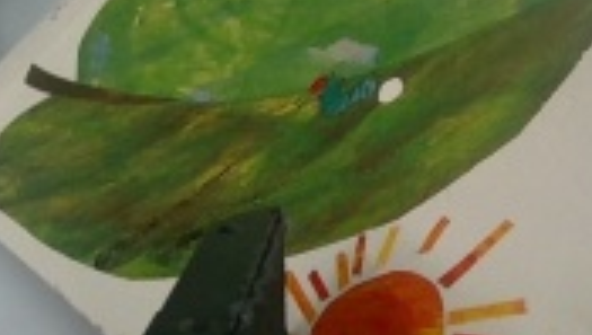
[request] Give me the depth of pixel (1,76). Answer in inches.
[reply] 8.4 in.
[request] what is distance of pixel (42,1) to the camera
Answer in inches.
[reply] Roughly 9.3 in.
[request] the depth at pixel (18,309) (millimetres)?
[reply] It's roughly 183 mm from the lens.
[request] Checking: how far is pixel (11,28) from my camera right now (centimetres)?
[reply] It's roughly 23.4 cm from the lens.
